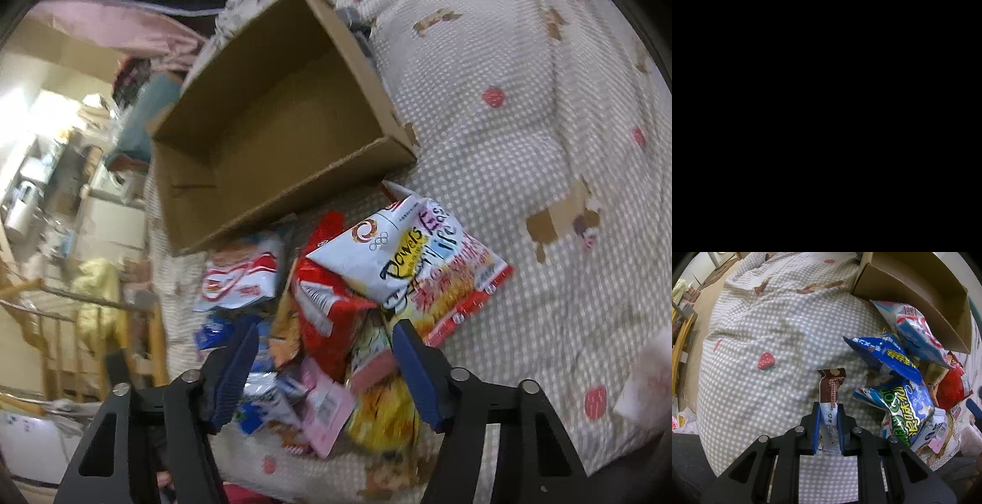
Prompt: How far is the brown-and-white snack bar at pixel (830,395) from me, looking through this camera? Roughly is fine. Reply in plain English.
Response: 11 centimeters from the camera.

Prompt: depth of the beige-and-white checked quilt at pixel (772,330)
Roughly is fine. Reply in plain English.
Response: It's 13 centimeters away.

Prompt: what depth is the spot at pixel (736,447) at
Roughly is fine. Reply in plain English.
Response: Its depth is about 9 centimeters.

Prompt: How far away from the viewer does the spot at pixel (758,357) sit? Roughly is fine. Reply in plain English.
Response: About 13 centimeters from the camera.

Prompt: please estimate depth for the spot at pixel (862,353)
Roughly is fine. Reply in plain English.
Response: About 10 centimeters.

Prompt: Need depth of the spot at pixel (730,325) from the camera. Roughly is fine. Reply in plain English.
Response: 12 centimeters, roughly.

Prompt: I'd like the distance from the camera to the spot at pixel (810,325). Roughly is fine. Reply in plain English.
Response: 13 centimeters.

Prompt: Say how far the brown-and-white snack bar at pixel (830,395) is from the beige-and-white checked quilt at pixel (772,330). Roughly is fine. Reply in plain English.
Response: Just about 11 centimeters.

